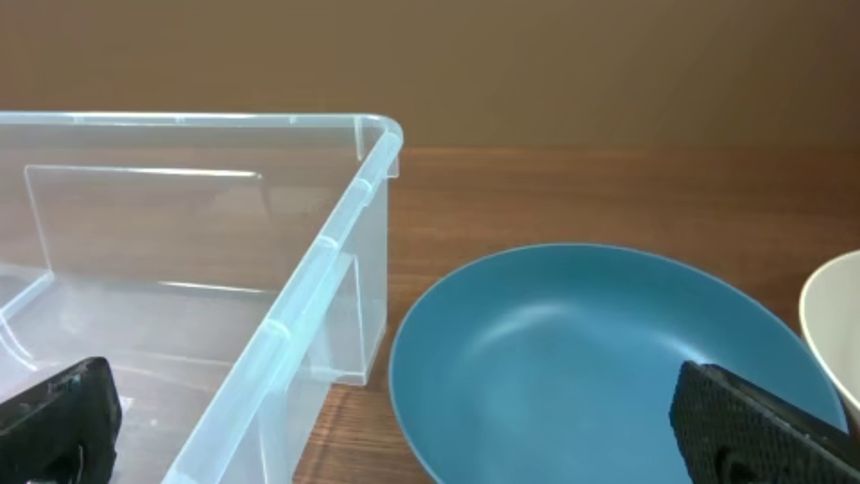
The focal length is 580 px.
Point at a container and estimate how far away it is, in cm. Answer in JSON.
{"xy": [154, 241], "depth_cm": 41.9}
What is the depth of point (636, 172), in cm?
55.6
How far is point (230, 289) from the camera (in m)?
0.42
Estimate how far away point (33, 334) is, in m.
0.40
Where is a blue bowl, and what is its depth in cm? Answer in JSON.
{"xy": [549, 337], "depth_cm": 35.8}
